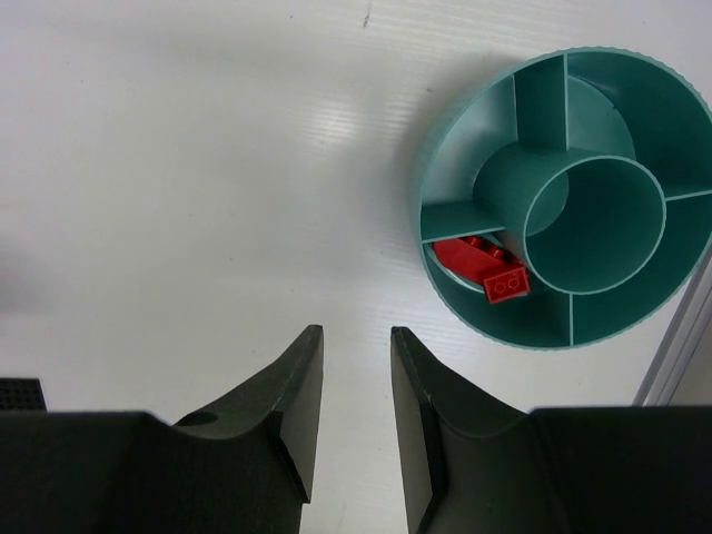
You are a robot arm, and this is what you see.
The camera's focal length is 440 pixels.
the surface at x=170, y=358 depth (from camera) (cm) = 34.6
the surface at x=394, y=16 to the surface at x=353, y=461 straight line (cm) = 34.1
the surface at x=171, y=138 distance from the surface at x=613, y=79 (cm) = 26.6
line length the surface at x=531, y=508 to the surface at x=170, y=358 (cm) = 35.4
